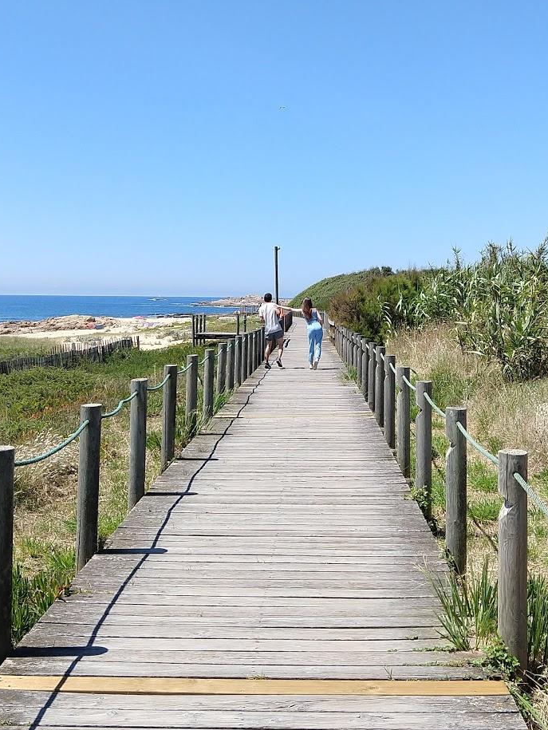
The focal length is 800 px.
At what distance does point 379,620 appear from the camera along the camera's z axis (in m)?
5.13

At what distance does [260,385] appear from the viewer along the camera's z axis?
1844cm

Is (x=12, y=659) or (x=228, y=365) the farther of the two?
(x=228, y=365)

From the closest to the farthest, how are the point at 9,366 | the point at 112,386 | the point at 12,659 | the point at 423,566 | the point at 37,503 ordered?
the point at 12,659 < the point at 423,566 < the point at 37,503 < the point at 112,386 < the point at 9,366

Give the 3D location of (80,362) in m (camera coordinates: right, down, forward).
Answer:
(-6.94, -0.12, 29.24)

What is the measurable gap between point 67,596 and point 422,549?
272 cm

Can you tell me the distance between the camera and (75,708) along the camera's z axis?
4.07m

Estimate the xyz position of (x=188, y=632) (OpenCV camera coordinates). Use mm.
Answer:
(-508, 1598, 4981)

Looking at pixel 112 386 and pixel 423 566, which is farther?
pixel 112 386

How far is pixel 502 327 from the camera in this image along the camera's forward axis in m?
15.2

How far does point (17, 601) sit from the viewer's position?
18.3 feet

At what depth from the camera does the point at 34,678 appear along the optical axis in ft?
14.4

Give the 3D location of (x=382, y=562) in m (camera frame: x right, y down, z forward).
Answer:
(0.83, 1.50, 6.24)

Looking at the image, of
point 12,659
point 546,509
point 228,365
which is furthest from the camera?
point 228,365

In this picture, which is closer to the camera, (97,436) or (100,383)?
(97,436)

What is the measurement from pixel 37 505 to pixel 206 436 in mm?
2523

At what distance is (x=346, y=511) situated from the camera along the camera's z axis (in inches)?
303

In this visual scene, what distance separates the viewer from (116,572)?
19.8 feet

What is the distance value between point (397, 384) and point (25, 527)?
4.57 m

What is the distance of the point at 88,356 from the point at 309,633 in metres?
26.8

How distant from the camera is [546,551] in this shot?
7.16 meters

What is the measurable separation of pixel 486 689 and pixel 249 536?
304 cm

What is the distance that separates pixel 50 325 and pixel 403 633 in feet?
259
